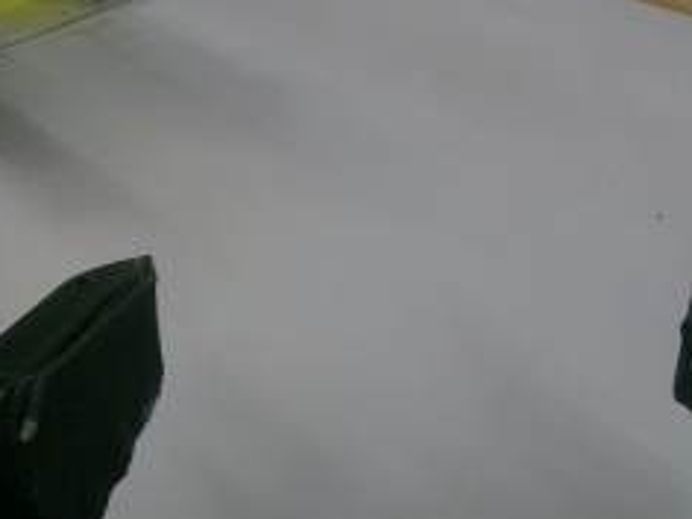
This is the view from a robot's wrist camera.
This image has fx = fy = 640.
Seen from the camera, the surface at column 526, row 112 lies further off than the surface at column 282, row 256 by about 66 mm.
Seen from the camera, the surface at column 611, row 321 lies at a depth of 203 mm.
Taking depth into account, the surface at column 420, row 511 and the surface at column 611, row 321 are 91 mm apart.
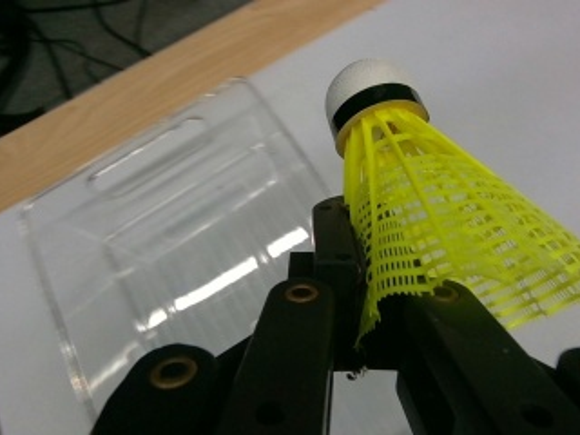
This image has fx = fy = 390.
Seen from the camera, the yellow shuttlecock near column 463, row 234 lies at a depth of 77 mm.
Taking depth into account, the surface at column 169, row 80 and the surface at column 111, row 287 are 197 mm apart.
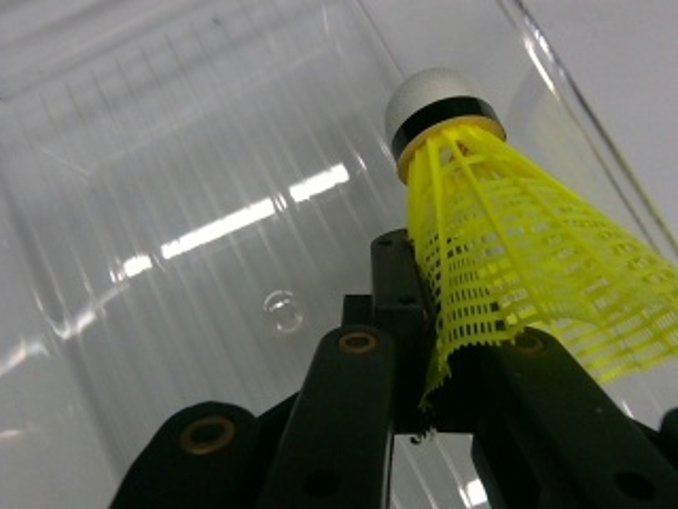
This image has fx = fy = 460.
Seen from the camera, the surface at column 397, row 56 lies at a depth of 168 mm.
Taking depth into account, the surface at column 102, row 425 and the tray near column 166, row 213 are 75 mm apart.
